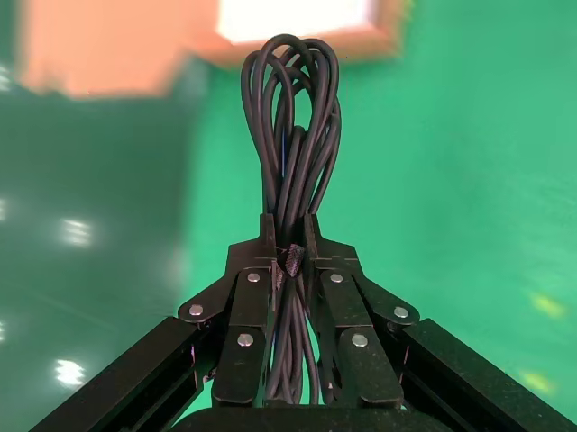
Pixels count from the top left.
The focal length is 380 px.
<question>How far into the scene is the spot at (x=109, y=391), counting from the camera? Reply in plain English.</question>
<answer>About 7.7 cm.</answer>
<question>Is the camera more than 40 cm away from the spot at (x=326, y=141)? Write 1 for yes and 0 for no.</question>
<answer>0</answer>
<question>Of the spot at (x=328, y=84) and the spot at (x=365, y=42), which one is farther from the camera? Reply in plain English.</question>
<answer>the spot at (x=365, y=42)</answer>
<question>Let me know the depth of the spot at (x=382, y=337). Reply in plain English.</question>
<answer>I'd say 10.7 cm.</answer>
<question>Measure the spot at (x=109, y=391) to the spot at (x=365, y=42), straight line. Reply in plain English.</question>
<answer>That's roughly 27.0 cm.</answer>
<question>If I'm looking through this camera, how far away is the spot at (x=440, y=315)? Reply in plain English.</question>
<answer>It's 28.0 cm away.</answer>
